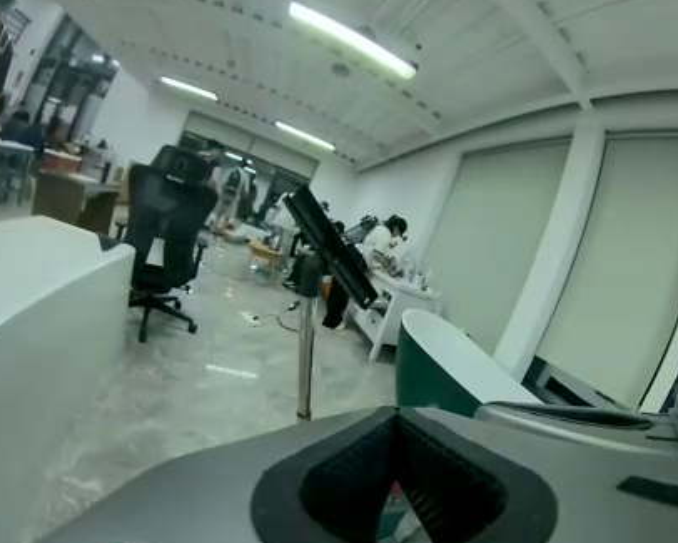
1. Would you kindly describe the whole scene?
This is a tilted, wide-angle view of a bright indoor room with a shiny marble-patterned floor, white walls and long ceiling lights. An office chair stands on the left, a dark flat panel on a metal pole is near the middle, and a person is leaning over a white table further back. Large covered windows line the right side, and more furniture and people can be seen in the background.
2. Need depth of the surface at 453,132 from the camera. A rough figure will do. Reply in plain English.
Measured from the camera, the surface at 453,132 is 9 ft away.
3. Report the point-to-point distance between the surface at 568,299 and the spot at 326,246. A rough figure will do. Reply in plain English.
The 3D distance between the surface at 568,299 and the spot at 326,246 comes to 6 ft.
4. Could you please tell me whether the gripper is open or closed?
The gripper's dark fingers appear to meet at their tips, though it's hard to be sure from this view whether it is fully closed.
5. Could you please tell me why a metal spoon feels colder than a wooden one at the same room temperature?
Metal conducts heat away from your hand faster than wood does, so it feels colder.
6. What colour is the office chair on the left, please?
Black
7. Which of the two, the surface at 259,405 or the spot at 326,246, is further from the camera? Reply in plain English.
Of the surface at 259,405 and the spot at 326,246, the one farther from the camera is the surface at 259,405.
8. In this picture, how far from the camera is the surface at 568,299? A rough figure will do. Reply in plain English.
Relative to the camera, the surface at 568,299 sits at a depth of 4 ft.
